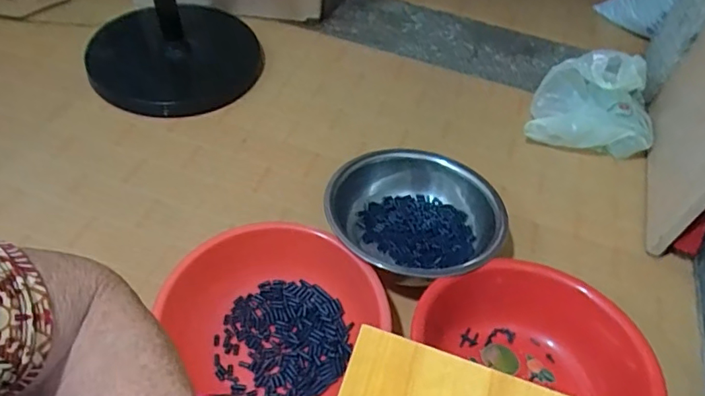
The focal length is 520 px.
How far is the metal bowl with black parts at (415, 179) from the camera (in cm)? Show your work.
Opposite edges: (325, 216), (507, 216)
Real size ≈ 34.8 cm
Size in the image = 507 − 325 = 182 px
Distance = focal length × real size ÷ size in the image = 520 × 34.8 ÷ 182 = 99.4 cm
